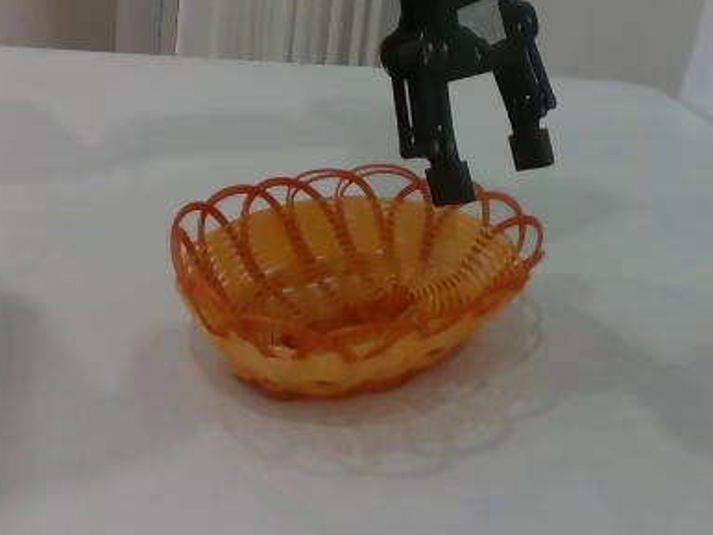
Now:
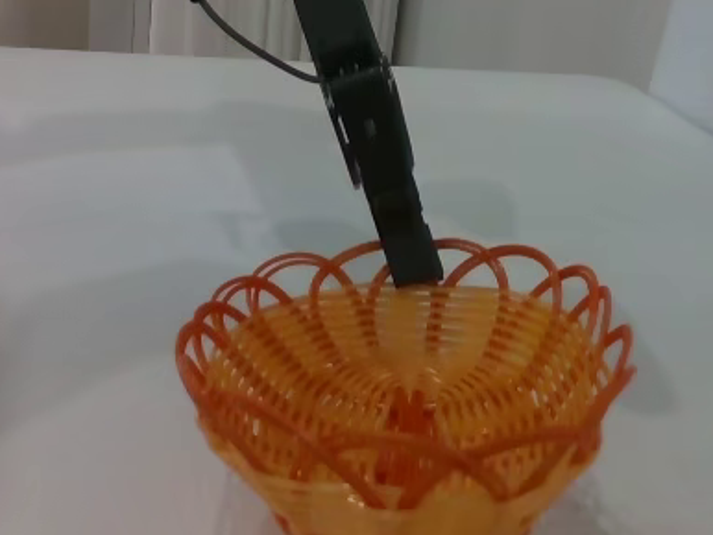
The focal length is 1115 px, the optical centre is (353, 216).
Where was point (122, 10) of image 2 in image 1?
[150, 10]
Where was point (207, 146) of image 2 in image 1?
[234, 150]
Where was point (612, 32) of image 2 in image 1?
[643, 37]
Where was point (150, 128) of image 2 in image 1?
[177, 130]
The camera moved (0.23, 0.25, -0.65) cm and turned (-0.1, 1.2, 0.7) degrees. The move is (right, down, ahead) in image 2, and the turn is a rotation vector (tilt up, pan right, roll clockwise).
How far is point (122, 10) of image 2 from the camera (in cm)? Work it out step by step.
In image 1: (150, 10)
Lens distortion: small
Corrected for the turn = (150, 10) rotated by (0.1, -1.2, -0.7) degrees = (123, 10)
Parallax in x = 123 - 122 = 1 px, too small to triangulate
Estimated depth ~ 216.7 cm
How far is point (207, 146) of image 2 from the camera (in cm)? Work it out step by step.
In image 1: (234, 150)
Lens distortion: small
Corrected for the turn = (234, 150) rotated by (0.1, -1.2, -0.7) degrees = (209, 149)
Parallax in y = 149 - 146 = 3 px, too small to triangulate
Estimated depth ~ 68.7 cm
